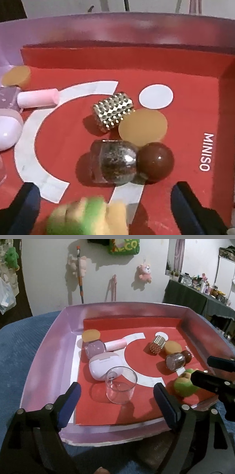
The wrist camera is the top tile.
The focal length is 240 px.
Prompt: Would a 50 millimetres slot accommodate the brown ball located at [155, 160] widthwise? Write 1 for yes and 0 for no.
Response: 1

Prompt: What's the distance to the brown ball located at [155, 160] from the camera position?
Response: about 153 millimetres

